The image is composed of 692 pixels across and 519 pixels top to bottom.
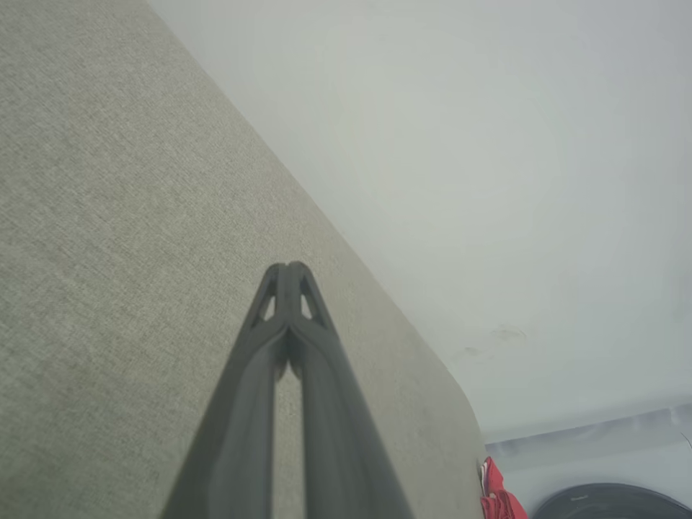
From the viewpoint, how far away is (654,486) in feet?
3.082

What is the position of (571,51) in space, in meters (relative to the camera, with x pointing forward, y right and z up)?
(0.525, 0.321, 0.298)

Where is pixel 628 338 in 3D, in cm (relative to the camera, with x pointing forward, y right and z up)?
(87.7, 63.9, -17.9)

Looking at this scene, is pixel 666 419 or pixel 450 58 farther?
pixel 666 419

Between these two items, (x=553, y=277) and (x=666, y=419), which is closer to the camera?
(x=553, y=277)

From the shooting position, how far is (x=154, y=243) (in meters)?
0.202

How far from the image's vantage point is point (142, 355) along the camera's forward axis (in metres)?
0.170

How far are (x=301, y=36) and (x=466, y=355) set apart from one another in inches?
31.30

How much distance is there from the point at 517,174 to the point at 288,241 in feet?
1.572

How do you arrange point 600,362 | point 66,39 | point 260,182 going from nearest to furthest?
point 66,39 → point 260,182 → point 600,362

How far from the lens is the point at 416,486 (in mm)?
352

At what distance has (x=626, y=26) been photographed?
0.503m

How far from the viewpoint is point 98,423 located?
0.142 m

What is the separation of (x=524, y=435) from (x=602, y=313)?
51.2 cm

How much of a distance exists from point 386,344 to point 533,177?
1.380 feet

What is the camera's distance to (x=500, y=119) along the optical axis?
0.586 meters

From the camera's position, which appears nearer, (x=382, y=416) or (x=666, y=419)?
(x=382, y=416)

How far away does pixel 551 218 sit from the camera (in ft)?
2.283

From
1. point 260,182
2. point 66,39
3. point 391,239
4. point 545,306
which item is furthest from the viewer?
point 545,306

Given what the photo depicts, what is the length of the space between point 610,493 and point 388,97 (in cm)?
113.8

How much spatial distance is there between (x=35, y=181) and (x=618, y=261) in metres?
0.909

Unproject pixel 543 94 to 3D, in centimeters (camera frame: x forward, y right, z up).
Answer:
(56.2, 29.7, 25.1)

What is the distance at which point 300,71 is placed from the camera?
1.758 feet
